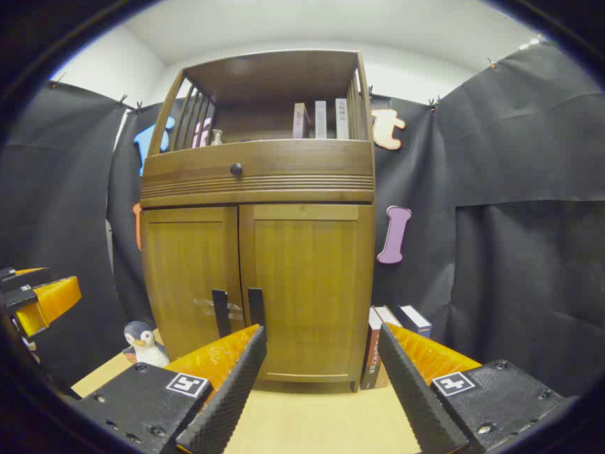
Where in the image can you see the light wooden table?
(318, 425)

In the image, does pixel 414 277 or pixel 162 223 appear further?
pixel 414 277

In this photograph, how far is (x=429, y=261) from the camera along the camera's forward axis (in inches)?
38.93

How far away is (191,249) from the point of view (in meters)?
0.455

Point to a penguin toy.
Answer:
(142,342)

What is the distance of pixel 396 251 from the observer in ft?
3.274

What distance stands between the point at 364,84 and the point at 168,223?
62.8 cm

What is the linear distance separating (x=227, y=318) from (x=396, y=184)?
94.9 centimetres

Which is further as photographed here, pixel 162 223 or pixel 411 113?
pixel 411 113

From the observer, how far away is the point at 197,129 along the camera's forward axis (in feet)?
2.513

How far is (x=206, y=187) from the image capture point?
0.446 meters

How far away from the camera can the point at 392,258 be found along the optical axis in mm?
1000

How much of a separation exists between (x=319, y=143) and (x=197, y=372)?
0.466 meters

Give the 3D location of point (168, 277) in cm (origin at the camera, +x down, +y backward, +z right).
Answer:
(13.2, -45.9, -32.8)

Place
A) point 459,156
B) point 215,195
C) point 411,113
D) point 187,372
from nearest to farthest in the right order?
point 187,372
point 215,195
point 459,156
point 411,113

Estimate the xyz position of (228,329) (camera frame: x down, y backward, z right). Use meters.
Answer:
(0.257, -0.432, -0.172)

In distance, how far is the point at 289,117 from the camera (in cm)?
87.7

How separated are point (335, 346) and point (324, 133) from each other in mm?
715

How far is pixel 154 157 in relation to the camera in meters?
0.444
